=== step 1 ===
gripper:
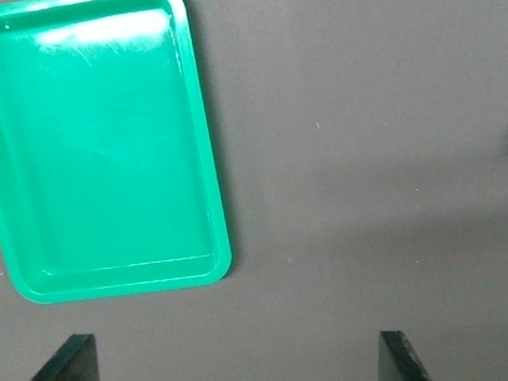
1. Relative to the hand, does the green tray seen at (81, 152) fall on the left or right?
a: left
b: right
a
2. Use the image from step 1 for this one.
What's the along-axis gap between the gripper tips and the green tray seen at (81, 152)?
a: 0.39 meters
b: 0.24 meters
a
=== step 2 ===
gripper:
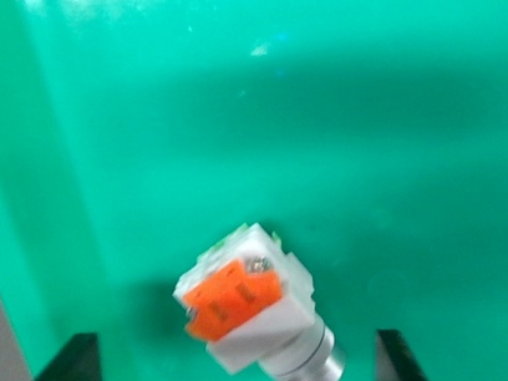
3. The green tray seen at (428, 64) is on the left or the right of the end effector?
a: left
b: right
b
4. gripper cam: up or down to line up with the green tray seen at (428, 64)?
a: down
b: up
b
